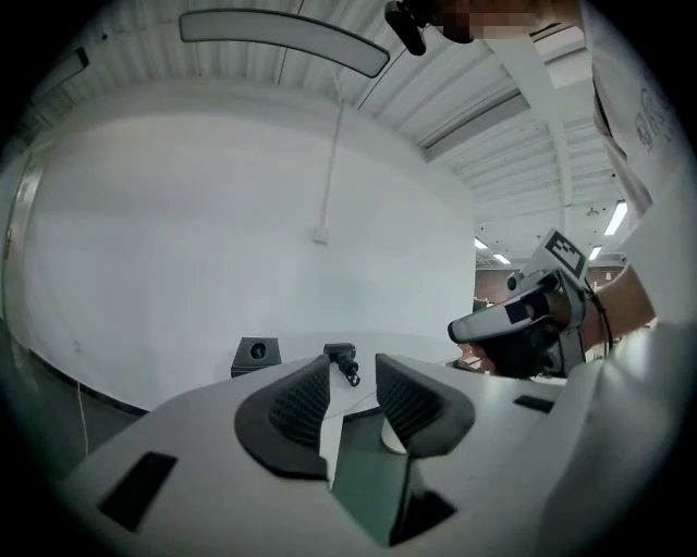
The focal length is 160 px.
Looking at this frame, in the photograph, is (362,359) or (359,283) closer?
(362,359)

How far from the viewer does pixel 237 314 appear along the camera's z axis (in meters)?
0.744

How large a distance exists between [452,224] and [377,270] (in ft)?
3.589

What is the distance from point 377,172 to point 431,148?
2.794 feet

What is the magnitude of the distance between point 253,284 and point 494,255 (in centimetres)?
514.3

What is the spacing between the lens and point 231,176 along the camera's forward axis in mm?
717

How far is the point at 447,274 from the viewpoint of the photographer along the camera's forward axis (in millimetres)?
1431

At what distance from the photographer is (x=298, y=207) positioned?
2.886 ft

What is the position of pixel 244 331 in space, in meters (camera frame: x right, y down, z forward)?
(-0.543, 0.289, 0.753)

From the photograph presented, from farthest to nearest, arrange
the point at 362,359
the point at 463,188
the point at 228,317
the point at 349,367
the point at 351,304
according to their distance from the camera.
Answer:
1. the point at 463,188
2. the point at 351,304
3. the point at 228,317
4. the point at 362,359
5. the point at 349,367

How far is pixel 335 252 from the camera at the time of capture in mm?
968

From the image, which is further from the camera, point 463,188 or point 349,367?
point 463,188

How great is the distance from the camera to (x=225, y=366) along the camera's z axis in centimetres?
41.9

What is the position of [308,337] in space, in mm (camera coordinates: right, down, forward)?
(-213, 333, 839)

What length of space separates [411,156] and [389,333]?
1.574 metres

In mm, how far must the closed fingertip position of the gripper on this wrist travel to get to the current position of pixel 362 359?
601

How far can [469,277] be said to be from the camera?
1.645 meters

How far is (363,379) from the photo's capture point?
1.588 feet

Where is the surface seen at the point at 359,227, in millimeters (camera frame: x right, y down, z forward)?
(74, -313, 1037)

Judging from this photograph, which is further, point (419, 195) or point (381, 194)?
point (419, 195)

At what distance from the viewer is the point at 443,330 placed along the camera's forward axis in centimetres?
141.9

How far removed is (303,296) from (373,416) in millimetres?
1115

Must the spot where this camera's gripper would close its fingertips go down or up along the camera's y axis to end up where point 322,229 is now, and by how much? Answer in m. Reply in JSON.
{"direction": "up", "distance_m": 0.329}

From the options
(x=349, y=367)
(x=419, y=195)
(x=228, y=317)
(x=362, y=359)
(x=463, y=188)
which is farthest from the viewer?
(x=463, y=188)

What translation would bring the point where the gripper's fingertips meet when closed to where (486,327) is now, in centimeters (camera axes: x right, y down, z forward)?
(12.7, -0.2, 2.0)

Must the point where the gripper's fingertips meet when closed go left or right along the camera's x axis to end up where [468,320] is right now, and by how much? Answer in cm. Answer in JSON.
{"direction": "right", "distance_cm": 11.5}

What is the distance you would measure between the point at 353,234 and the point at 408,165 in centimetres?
91.4
